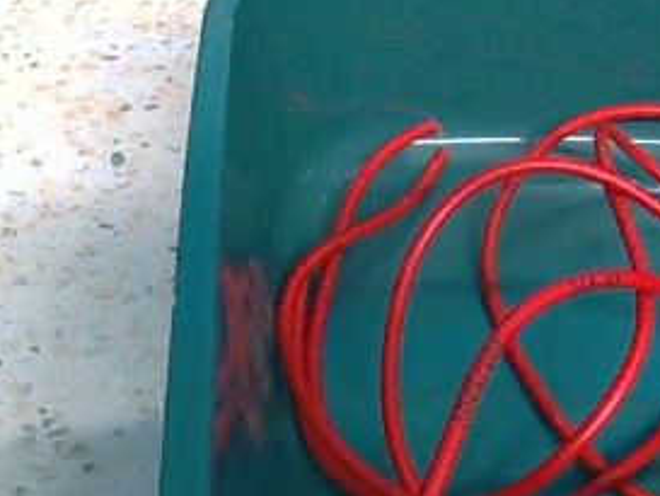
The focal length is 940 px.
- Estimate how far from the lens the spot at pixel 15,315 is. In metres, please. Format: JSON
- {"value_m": 0.212}
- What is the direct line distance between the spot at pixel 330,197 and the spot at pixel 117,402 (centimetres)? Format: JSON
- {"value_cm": 6.6}
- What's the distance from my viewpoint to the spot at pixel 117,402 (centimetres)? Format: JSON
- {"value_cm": 19.8}
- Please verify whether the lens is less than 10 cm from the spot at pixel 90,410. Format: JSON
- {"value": false}
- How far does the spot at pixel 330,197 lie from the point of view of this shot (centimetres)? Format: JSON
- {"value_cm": 22.6}
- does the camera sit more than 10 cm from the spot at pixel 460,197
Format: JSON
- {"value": true}
